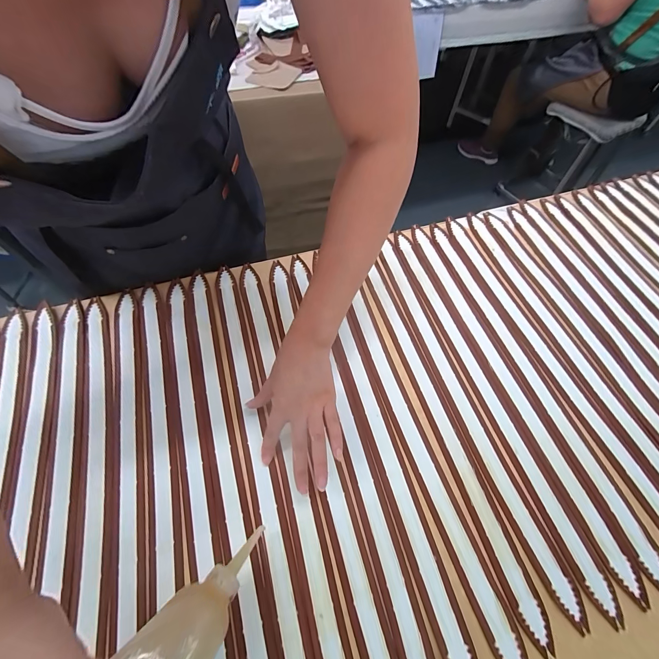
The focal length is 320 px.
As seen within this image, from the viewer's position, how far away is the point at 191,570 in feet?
1.11

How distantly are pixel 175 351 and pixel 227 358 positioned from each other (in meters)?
0.08

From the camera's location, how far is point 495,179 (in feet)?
5.58

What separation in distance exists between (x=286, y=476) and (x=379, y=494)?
116 millimetres

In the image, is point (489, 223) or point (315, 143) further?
point (315, 143)

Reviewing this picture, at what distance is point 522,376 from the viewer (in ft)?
1.49

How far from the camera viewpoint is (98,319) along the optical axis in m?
0.47

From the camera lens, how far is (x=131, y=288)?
1.637 feet

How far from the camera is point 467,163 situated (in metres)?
1.81

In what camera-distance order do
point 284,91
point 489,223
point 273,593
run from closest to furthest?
point 273,593 → point 489,223 → point 284,91

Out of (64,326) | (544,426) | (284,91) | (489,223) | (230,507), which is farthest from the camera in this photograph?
(284,91)

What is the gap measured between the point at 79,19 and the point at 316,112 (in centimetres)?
108.8

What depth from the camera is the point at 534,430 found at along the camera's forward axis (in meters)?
0.42

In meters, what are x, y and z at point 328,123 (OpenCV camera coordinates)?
(-0.002, -0.732, 1.118)

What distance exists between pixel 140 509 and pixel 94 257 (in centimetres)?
32.8

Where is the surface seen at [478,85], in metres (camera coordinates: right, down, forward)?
(0.835, -1.372, 1.769)

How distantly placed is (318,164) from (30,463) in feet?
3.68

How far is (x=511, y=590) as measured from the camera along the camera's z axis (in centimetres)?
33.6

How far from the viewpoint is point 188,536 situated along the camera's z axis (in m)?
0.35

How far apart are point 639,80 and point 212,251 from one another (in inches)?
61.40

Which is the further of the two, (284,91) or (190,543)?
(284,91)

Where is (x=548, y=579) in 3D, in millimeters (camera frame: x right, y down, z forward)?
(238, 271, 341)

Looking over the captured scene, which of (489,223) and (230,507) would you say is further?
(489,223)
